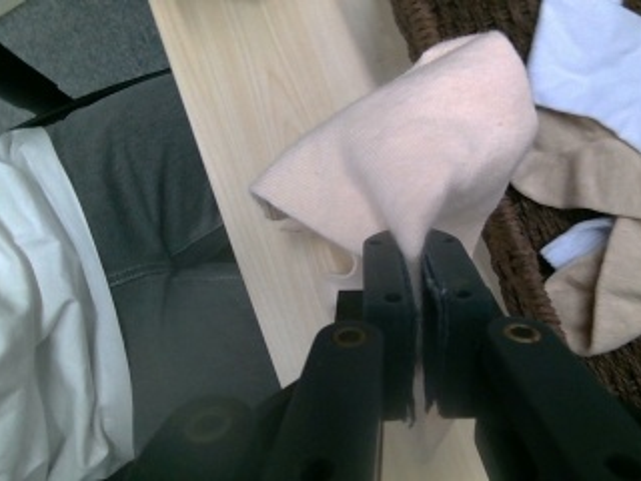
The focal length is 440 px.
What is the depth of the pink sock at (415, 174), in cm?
14.1
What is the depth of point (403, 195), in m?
0.12
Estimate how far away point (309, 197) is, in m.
0.14
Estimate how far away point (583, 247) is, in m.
0.27
